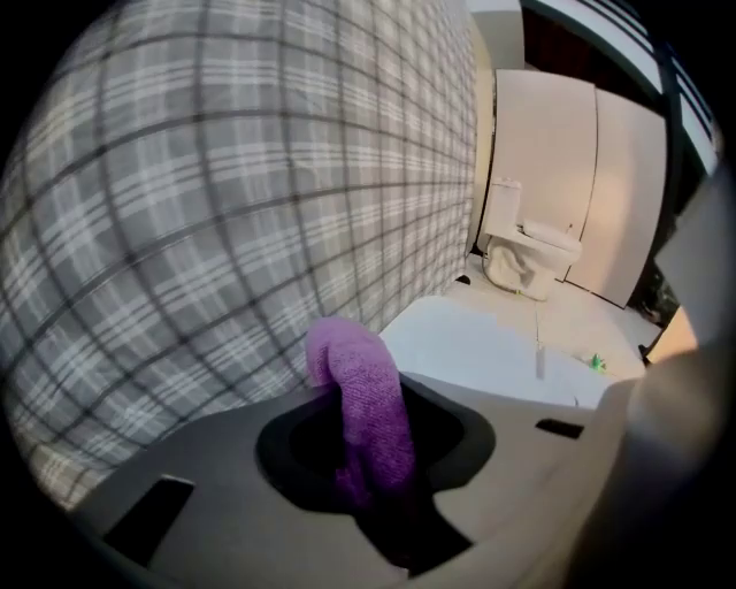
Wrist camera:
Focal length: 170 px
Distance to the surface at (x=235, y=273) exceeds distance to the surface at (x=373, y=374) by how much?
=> About 4.9 cm
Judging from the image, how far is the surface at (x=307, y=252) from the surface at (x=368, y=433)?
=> About 17.3 cm
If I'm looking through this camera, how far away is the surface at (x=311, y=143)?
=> About 13.8 cm
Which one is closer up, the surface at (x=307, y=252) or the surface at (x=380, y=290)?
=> The surface at (x=307, y=252)
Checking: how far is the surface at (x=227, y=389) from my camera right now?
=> About 14.1 cm
